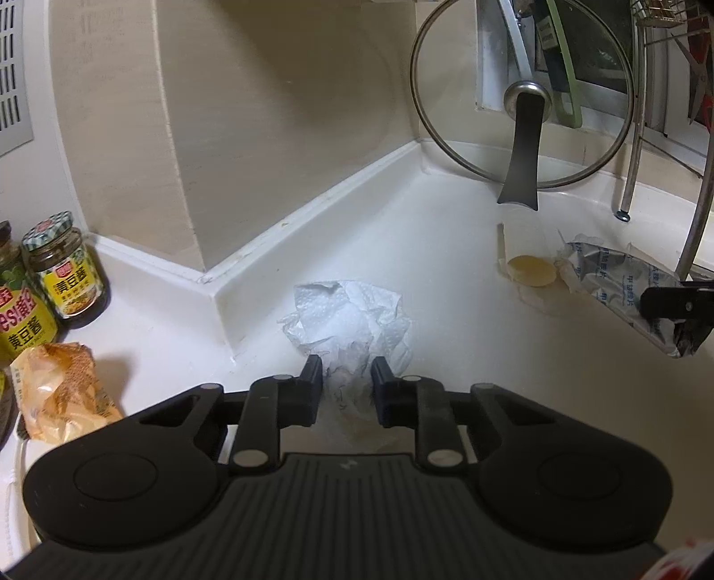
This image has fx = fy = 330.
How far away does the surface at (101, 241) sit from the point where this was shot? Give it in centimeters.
Approximately 26.2 centimeters
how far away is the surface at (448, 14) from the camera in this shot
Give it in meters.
Approximately 0.392 meters
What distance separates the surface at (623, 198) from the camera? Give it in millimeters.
Approximately 381 millimeters
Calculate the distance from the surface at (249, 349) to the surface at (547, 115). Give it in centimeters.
Approximately 43.7 centimeters
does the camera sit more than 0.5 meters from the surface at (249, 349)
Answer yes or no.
No
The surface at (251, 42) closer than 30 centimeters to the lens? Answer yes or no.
Yes
